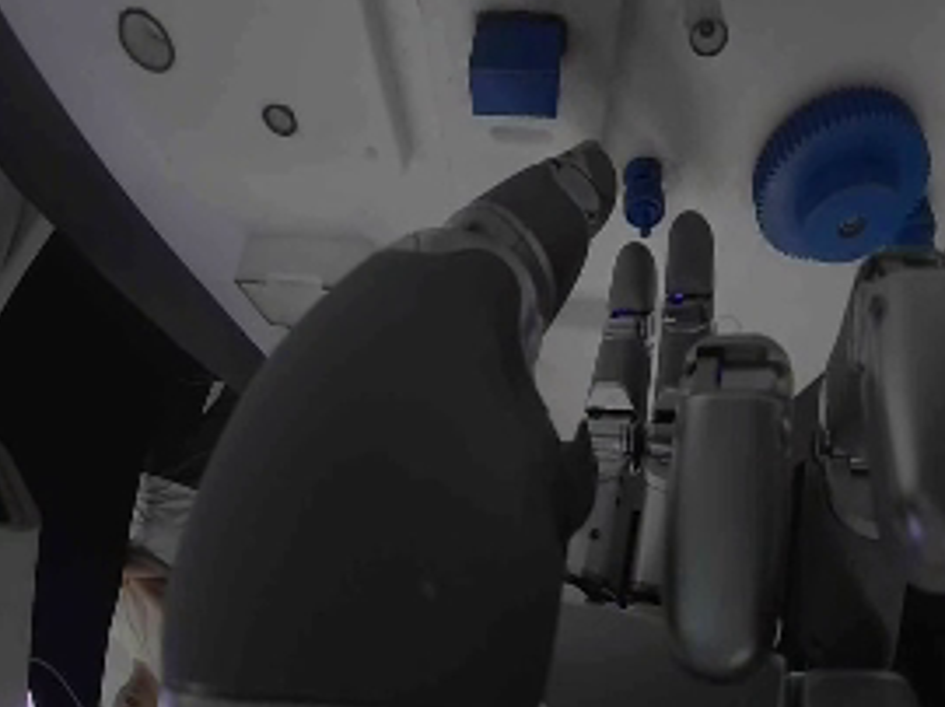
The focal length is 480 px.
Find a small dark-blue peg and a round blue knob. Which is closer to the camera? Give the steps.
Small dark-blue peg: pixel (642, 194), depth ≈ 15.0 cm
Round blue knob: pixel (845, 169), depth ≈ 12.5 cm
Comparison: 12.5 < 15.0
Closer to the camera: round blue knob
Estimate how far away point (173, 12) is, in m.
0.10
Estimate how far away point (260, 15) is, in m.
0.11
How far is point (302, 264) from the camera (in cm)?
19.9
